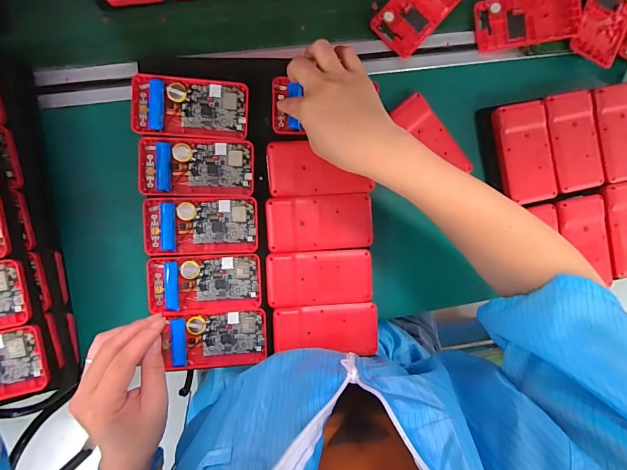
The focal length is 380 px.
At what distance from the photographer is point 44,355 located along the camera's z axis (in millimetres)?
360

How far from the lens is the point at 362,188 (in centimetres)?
43.3

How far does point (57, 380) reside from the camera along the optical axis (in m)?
0.37

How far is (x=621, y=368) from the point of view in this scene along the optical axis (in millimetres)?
271

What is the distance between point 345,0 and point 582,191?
14.81 inches

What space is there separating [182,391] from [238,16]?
50.2 cm

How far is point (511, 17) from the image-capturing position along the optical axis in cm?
45.8

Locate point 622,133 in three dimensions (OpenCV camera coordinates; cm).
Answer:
(38.6, -12.7, 47.2)

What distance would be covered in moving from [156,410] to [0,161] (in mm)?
281

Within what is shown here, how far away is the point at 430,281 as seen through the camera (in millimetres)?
513

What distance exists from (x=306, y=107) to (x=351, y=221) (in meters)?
0.14

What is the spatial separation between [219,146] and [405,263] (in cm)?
27.5

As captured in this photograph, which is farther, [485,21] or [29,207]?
[485,21]

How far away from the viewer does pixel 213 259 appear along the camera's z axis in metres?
0.42

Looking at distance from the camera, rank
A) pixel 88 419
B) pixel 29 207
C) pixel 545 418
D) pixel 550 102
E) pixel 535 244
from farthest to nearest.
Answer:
pixel 550 102 → pixel 29 207 → pixel 535 244 → pixel 88 419 → pixel 545 418

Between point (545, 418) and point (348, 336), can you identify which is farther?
point (348, 336)

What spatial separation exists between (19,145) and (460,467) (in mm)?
471

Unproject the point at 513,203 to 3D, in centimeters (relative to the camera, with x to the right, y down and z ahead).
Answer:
(18.4, -2.9, 34.8)

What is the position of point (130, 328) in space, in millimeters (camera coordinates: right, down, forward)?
(-164, 84, 339)

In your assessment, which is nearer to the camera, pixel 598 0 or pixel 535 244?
pixel 535 244

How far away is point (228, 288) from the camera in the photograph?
1.395 ft

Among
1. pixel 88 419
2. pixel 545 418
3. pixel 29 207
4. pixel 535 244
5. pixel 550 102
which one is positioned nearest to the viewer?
pixel 545 418

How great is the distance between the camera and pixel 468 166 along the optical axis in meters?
0.47
